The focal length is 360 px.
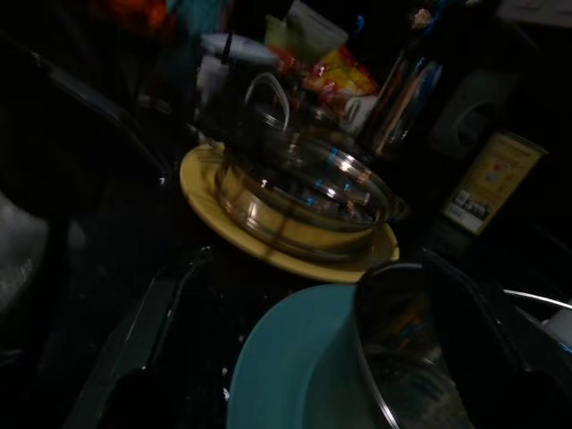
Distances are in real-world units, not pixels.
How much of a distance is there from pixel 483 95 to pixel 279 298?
0.39 metres

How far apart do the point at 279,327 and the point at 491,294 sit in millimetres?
139

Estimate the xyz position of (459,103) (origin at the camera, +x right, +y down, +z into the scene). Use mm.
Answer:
(225, -134, 464)

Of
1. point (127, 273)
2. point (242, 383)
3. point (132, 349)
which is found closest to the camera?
point (132, 349)

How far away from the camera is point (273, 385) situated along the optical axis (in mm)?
173

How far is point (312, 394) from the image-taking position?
0.17 m

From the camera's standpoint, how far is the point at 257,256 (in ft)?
0.84

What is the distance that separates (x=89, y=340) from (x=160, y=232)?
10.2 cm

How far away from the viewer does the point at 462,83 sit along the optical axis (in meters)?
0.46

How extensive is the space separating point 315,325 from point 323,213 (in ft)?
0.27

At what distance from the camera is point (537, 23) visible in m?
0.42

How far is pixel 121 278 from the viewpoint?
0.21 meters

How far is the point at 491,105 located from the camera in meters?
0.47

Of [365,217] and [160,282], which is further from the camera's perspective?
[365,217]

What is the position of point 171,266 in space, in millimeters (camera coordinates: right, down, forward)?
(-27, 14, 87)

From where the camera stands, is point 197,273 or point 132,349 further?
point 197,273

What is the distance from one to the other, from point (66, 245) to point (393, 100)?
421 mm

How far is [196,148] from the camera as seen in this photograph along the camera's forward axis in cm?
35.9

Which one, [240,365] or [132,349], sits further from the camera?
[240,365]

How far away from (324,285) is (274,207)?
6.9 cm

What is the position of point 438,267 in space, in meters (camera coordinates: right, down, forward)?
(0.041, 0.016, 0.096)

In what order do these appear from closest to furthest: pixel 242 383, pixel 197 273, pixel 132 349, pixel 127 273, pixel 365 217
pixel 132 349, pixel 197 273, pixel 242 383, pixel 127 273, pixel 365 217

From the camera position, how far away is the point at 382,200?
1.094ft
